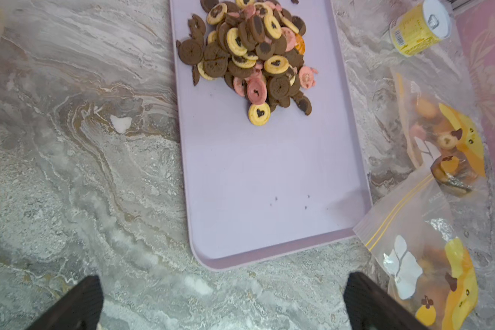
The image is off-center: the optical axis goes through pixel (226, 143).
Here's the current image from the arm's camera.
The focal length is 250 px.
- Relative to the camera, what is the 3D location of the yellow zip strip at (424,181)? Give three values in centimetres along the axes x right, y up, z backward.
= (29.4, -5.3, -37.2)
